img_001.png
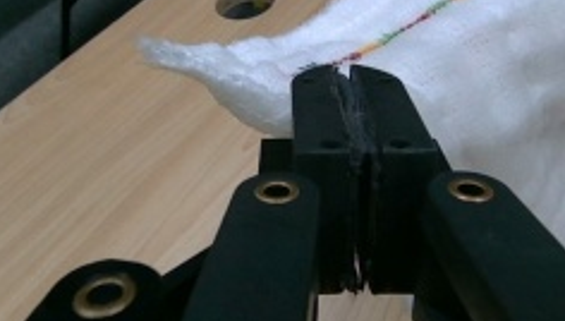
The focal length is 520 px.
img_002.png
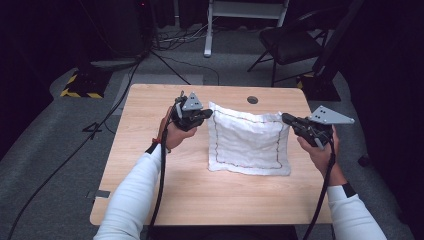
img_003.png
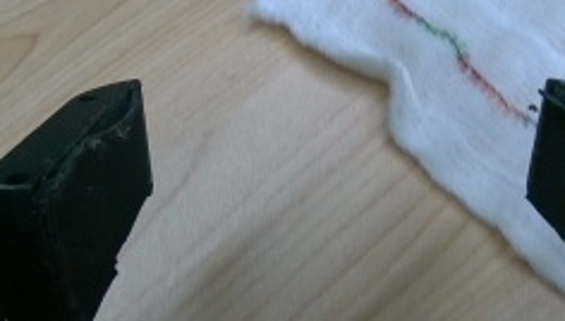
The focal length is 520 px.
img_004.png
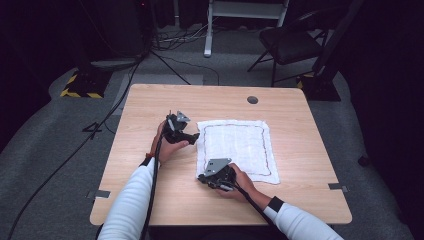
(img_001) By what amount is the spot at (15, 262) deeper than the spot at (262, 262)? 9.3 inches.
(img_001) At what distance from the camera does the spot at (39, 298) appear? Estimated at 11.1 inches.
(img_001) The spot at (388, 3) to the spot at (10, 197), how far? approx 10.8 inches
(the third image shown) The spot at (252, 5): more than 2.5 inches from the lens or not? Yes
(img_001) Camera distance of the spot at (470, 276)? It's roughly 2.4 inches from the lens.
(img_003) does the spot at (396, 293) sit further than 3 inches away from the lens Yes
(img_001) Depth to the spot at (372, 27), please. 5.7 inches, roughly.
